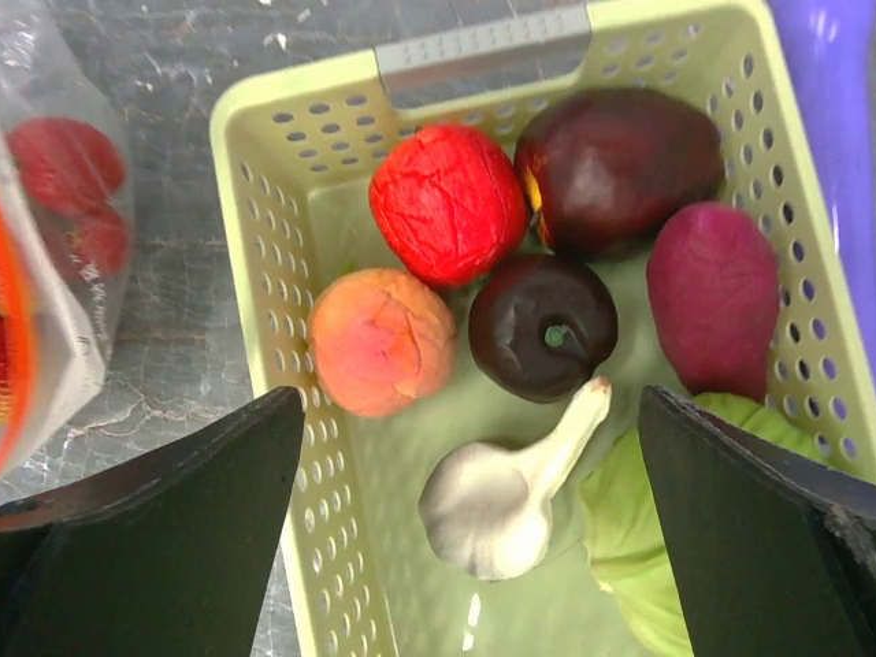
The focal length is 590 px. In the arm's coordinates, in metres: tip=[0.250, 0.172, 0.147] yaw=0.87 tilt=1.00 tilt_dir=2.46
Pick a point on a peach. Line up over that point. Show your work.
Peach: pixel (383, 334)
Spot straight below the gripper: (480, 397)
Gap right in the picture ~ -0.035 m
Gap up in the picture ~ 0.024 m
Picture right, in the arm's axes = (cos(yaw), sin(yaw)) = (cos(0.87), sin(0.87)) = (0.645, 0.764)
Picture up, in the arm's axes = (-sin(yaw), cos(yaw)) = (-0.764, 0.645)
Move = gap right * picture right + gap up * picture up = -0.035 * (0.645, 0.764) + 0.024 * (-0.764, 0.645) = (-0.041, -0.011) m
Target = tip + move = (0.250, 0.172) + (-0.041, -0.011) = (0.209, 0.161) m
Distance to move = sqrt((-0.041)**2 + (-0.011)**2) = 0.042 m
Lined up already (within 0.02 m)? 0.042 >= 0.02, so no
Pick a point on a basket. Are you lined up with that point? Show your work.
Basket: pixel (307, 126)
Spot straight below the gripper: (480, 397)
Gap right in the picture ~ -0.069 m
Gap up in the picture ~ 0.108 m
Picture right, in the arm's axes = (cos(yaw), sin(yaw)) = (cos(0.87), sin(0.87)) = (0.645, 0.764)
Picture up, in the arm's axes = (-sin(yaw), cos(yaw)) = (-0.764, 0.645)
Move = gap right * picture right + gap up * picture up = -0.069 * (0.645, 0.764) + 0.108 * (-0.764, 0.645) = (-0.127, 0.017) m
Target = tip + move = (0.250, 0.172) + (-0.127, 0.017) = (0.123, 0.189) m
Distance to move = sqrt((-0.127)**2 + 0.017**2) = 0.128 m
Lined up (within 0.02 m)? 0.128 >= 0.02, so no
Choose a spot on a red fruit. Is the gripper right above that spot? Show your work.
Red fruit: pixel (448, 205)
Spot straight below the gripper: (480, 397)
Gap right in the picture ~ -0.012 m
Gap up in the picture ~ 0.075 m
Picture right, in the arm's axes = (cos(yaw), sin(yaw)) = (cos(0.87), sin(0.87)) = (0.645, 0.764)
Picture up, in the arm's axes = (-sin(yaw), cos(yaw)) = (-0.764, 0.645)
Move = gap right * picture right + gap up * picture up = -0.012 * (0.645, 0.764) + 0.075 * (-0.764, 0.645) = (-0.065, 0.039) m
Target = tip + move = (0.250, 0.172) + (-0.065, 0.039) = (0.185, 0.211) m
Distance to move = sqrt((-0.065)**2 + 0.039**2) = 0.076 m
Lined up (within 0.02 m)? 0.076 >= 0.02, so no
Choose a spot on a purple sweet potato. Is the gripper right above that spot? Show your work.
Purple sweet potato: pixel (711, 260)
Spot straight below the gripper: (480, 397)
Gap right in the picture ~ 0.081 m
Gap up in the picture ~ 0.048 m
Picture right, in the arm's axes = (cos(yaw), sin(yaw)) = (cos(0.87), sin(0.87)) = (0.645, 0.764)
Picture up, in the arm's axes = (-sin(yaw), cos(yaw)) = (-0.764, 0.645)
Move = gap right * picture right + gap up * picture up = 0.081 * (0.645, 0.764) + 0.048 * (-0.764, 0.645) = (0.016, 0.093) m
Target = tip + move = (0.250, 0.172) + (0.016, 0.093) = (0.266, 0.265) m
Distance to move = sqrt(0.016**2 + 0.093**2) = 0.094 m
Lined up (within 0.02 m)? 0.094 >= 0.02, so no
